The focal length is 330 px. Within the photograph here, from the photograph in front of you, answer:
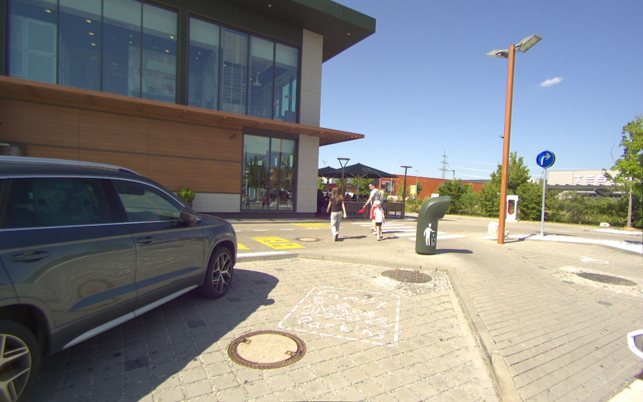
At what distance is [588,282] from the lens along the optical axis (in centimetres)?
589

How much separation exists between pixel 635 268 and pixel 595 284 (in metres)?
2.38

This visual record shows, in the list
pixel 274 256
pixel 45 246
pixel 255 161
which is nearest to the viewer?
pixel 45 246

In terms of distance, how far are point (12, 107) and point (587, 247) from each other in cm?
1818

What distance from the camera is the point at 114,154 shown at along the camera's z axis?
11918 mm

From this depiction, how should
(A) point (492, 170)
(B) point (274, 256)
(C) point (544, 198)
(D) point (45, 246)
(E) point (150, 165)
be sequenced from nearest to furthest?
(D) point (45, 246) < (B) point (274, 256) < (E) point (150, 165) < (C) point (544, 198) < (A) point (492, 170)

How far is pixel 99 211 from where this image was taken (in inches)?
109

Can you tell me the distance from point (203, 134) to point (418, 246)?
9.90 metres

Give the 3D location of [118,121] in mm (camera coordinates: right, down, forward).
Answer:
(-7411, -2842, 11899)

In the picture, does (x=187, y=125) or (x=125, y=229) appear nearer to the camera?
(x=125, y=229)

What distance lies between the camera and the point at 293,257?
680 centimetres

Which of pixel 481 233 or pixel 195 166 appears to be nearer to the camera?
pixel 481 233

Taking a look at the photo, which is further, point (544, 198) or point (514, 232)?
point (544, 198)

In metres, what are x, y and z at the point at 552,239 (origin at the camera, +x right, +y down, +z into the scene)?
(7.84, 1.17, 11.30)

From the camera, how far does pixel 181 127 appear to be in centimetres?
1304

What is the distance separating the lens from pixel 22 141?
10561 millimetres

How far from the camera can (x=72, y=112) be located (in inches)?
441

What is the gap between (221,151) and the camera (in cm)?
1391

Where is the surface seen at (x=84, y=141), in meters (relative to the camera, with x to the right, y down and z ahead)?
(-8.31, -2.06, 11.45)

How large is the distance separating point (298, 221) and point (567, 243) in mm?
9525

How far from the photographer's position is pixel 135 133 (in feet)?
40.0

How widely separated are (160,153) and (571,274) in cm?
1312

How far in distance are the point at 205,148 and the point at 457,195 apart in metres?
24.6
